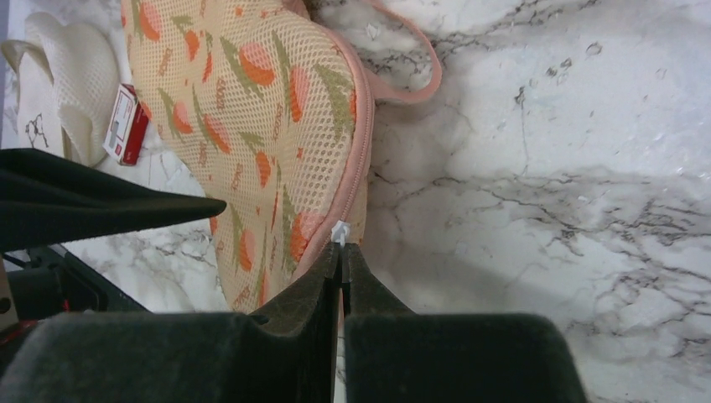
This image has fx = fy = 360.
**Question:** Report the depth value at pixel x=671, y=86.
A) 15.3 centimeters
B) 33.2 centimeters
**Answer:** A)

**Question:** I wonder if the red tag located at x=126, y=126 is further away from the camera than pixel x=662, y=211.
A) No
B) Yes
**Answer:** B)

**Question:** What is the depth value of pixel x=330, y=269?
A) 11.0 centimeters
B) 22.0 centimeters
**Answer:** A)

**Question:** Report the depth value at pixel x=386, y=137.
A) 10.4 centimeters
B) 22.1 centimeters
C) 46.7 centimeters
D) 4.9 centimeters
**Answer:** B)

**Question:** Please identify which of pixel x=8, y=159 and pixel x=651, y=166 is nearest the camera.
A) pixel x=651, y=166
B) pixel x=8, y=159
**Answer:** B)

**Question:** What depth does the camera see pixel x=562, y=219 at?
A) 17.5 centimeters
B) 27.4 centimeters
**Answer:** A)

**Question:** how far apart pixel x=671, y=86 and the red tag located at x=126, y=126
A) 40.2 centimeters
B) 12.7 centimeters
C) 22.6 centimeters
D) 7.1 centimeters
**Answer:** A)

